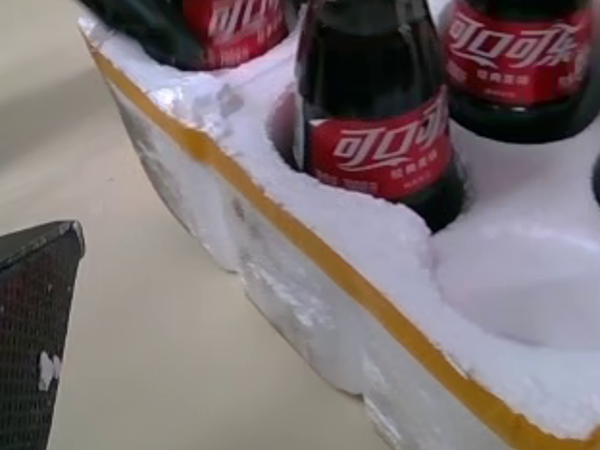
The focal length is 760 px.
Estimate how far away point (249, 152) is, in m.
0.242
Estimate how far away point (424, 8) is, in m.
0.221
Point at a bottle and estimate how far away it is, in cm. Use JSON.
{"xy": [370, 64], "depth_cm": 21.8}
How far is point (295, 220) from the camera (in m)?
0.219
